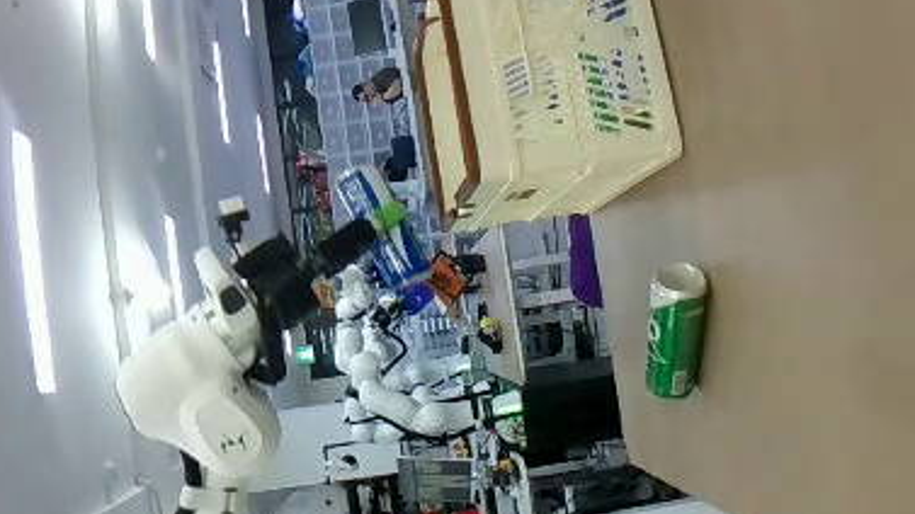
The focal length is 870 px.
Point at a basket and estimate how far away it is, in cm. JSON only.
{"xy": [547, 69], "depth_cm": 77.1}
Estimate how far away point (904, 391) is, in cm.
47.5
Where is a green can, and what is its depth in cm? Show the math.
Pixel: (678, 330)
Edges: (674, 399), (680, 266)
Apparent span = √((680 − 674)² + (399 − 266)²) = 133 px
True span ≈ 13.3 cm
Depth = focal length × true span ÷ apparent span = 870 × 13.3 ÷ 133 = 87.0 cm
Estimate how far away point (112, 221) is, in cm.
373.0
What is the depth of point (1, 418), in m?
2.60
